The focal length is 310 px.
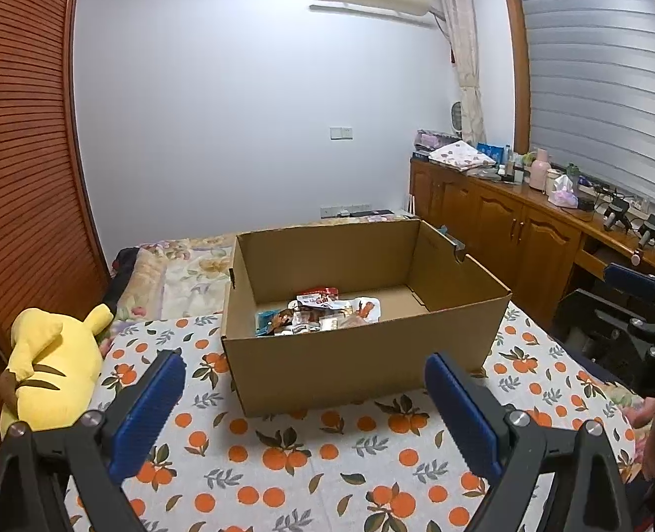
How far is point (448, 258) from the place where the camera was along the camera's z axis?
0.417 m

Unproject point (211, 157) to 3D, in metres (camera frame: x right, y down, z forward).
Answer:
(-0.770, -0.736, 1.859)

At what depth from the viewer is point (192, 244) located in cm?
131.9

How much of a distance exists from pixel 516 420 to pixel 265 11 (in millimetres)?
2290

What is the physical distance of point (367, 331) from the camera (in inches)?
10.24

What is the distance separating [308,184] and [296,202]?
16.4cm

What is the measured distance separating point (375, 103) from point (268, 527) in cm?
234.4

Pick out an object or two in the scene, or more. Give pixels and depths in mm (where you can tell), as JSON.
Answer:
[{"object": "yellow plush toy", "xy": [47, 361]}, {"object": "open brown cardboard box", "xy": [358, 363], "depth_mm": 281}, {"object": "slatted red-brown wooden wardrobe doors", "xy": [4, 216]}]

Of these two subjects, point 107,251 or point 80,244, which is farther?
point 107,251

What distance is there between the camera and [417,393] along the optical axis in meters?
0.329

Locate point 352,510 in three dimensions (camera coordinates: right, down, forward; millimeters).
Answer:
(26, 216, 206)

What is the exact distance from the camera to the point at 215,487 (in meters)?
0.218

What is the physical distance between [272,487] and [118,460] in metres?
0.232

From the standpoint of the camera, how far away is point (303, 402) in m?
0.299

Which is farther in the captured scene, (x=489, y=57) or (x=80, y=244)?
(x=489, y=57)

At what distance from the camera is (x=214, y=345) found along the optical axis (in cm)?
39.9

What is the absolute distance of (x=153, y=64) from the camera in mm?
1426
